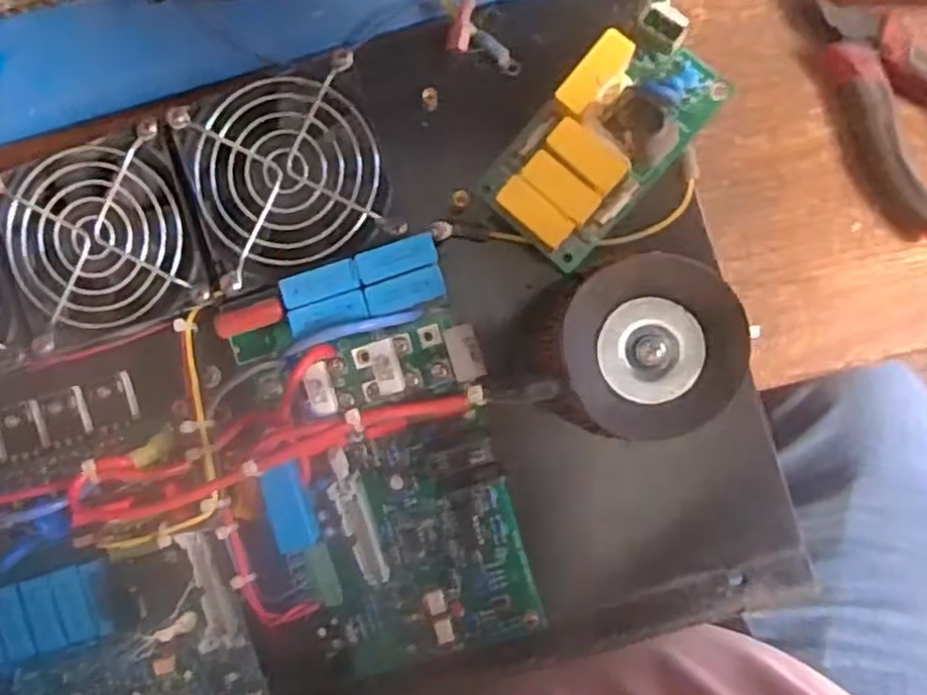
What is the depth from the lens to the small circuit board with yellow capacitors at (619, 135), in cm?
29.9
